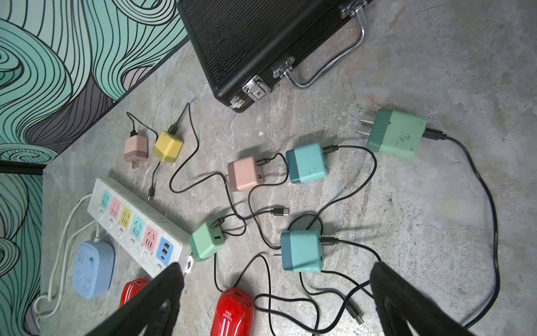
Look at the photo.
sideways move needed to align with the light-green charger at 207,242? (Unit: cm) A rough figure will do. Number only. Use signs: + is right. -10
Find the offset of the red shaver from the fingertip point, expressed in the gripper frame. (Unit: cm) A rough figure will do. Number only. Positive means right and down and forward. -5, 18, 7
The light-green charger at 207,242 — how far ahead of the fingertips along the approach axis? (Unit: cm) A rough figure will do. Number only. 14
What lateral offset do the fingertips have to make up to be aligned with the teal charger at 302,251? (Unit: cm) A rough figure will do. Number only. Use signs: + is right. 3
Would a 20 cm advance of the TCP along its approach vector fall short of the teal charger at 302,251? Answer yes or no. no
